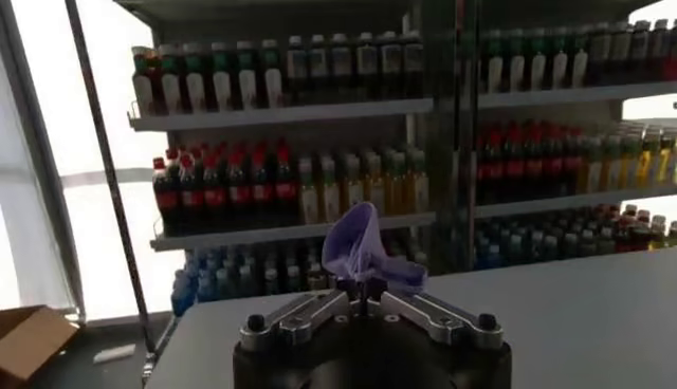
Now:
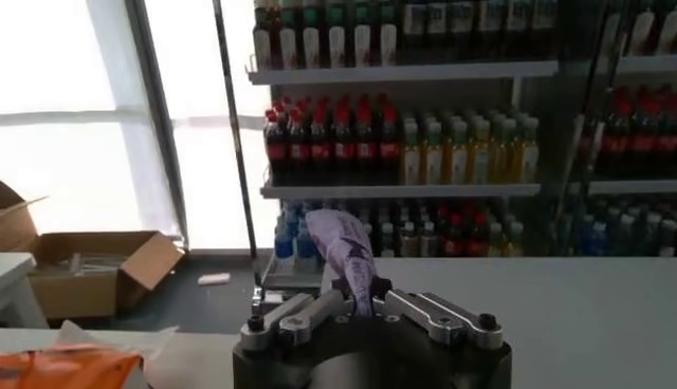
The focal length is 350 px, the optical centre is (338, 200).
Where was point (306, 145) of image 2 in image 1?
[198, 191]
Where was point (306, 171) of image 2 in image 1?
[201, 219]
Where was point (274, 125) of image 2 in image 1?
[162, 172]
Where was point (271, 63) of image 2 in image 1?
[154, 109]
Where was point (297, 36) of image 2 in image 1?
[180, 81]
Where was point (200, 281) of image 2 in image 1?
[97, 359]
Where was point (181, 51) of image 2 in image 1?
[69, 103]
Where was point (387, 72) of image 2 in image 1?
[277, 114]
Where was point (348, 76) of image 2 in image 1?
[239, 119]
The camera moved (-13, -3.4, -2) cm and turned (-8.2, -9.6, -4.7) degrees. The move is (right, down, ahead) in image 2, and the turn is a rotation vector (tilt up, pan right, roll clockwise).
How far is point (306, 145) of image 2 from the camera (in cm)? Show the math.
Same point in image 1: (198, 191)
Lens distortion: small
Corrected for the turn = (198, 191) rotated by (8.2, 9.6, 4.7) degrees = (264, 133)
Shift in x = 264 - 306 = -42 px
Pixels from centre = 264 - 338 = -74 px
Depth = (focal length × move right - pixels from centre × move ahead) / shift = (350 × (-13) - (-74) × (-2)) / (-42) = (-4550 - 148) / (-42) = -4698 / (-42) = 111.9 cm
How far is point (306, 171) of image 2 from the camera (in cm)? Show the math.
Same point in image 1: (201, 219)
Lens distortion: small
Corrected for the turn = (201, 219) rotated by (8.2, 9.6, 4.7) degrees = (266, 161)
Shift in x = 266 - 306 = -40 px
Pixels from centre = 266 - 338 = -72 px
Depth = (focal length × move right - pixels from centre × move ahead) / shift = (350 × (-13) - (-72) × (-2)) / (-40) = (-4550 - 144) / (-40) = -4694 / (-40) = 117.3 cm
